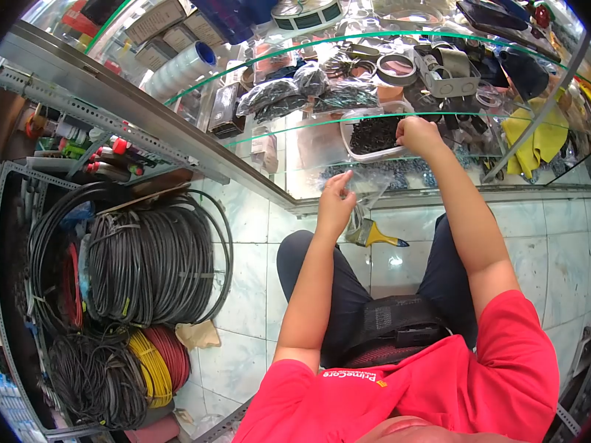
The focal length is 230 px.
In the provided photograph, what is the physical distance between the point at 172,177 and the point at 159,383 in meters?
1.081

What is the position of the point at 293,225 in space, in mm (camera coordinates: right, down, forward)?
(-9, 15, 899)

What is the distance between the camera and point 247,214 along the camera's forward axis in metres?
1.006

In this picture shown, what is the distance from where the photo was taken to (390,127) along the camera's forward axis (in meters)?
0.452

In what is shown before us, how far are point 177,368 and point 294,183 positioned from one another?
3.578 feet

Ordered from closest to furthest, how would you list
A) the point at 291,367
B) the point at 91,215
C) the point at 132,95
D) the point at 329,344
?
the point at 132,95 < the point at 291,367 < the point at 329,344 < the point at 91,215

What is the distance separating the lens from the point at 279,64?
1.274 feet

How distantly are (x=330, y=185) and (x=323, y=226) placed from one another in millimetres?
87

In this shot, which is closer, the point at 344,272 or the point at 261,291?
the point at 344,272

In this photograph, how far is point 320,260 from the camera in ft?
1.237

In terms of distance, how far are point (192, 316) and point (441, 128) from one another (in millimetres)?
1285

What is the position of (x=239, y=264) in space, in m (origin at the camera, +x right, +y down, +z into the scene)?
(-0.249, 0.189, 0.974)

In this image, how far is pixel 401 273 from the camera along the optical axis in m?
0.718

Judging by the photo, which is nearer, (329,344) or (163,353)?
(329,344)

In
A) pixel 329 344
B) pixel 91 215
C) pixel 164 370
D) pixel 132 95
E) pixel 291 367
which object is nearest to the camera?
pixel 132 95

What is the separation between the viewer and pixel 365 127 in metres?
0.478

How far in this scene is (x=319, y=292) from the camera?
371 millimetres

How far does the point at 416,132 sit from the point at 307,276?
0.316 metres

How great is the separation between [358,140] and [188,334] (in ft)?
3.611

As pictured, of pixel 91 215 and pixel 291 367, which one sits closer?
pixel 291 367

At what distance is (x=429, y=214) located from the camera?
0.716m

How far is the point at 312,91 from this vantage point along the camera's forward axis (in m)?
0.328

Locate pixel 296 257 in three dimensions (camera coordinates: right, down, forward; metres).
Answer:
(0.003, 0.075, 0.469)
